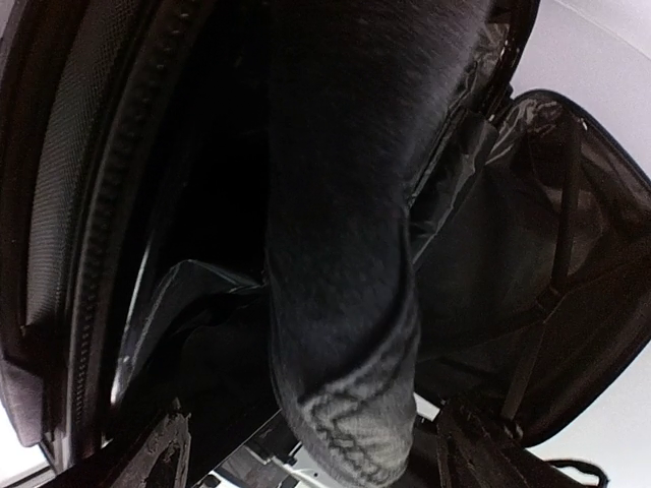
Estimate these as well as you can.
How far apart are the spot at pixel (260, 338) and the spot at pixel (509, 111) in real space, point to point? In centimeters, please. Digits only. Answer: 36.3
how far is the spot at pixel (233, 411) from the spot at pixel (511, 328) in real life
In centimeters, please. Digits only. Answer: 34.5
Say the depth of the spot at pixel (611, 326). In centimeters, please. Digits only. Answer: 36.1
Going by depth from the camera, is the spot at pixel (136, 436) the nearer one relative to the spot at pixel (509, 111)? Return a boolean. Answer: true
